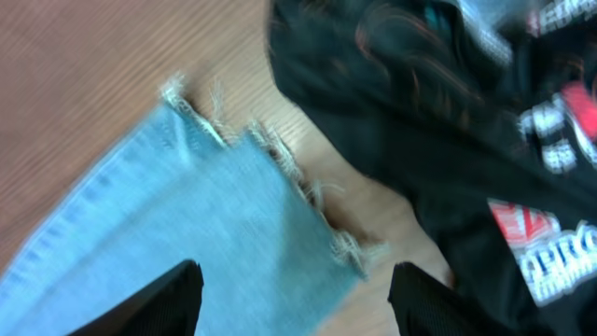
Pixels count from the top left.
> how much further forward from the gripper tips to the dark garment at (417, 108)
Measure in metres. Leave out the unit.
0.079
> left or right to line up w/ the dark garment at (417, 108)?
right
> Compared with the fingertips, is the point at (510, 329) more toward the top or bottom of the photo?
bottom
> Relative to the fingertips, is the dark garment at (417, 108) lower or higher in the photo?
higher
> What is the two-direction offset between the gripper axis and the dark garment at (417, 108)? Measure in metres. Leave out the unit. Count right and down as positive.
[0.061, -0.035]
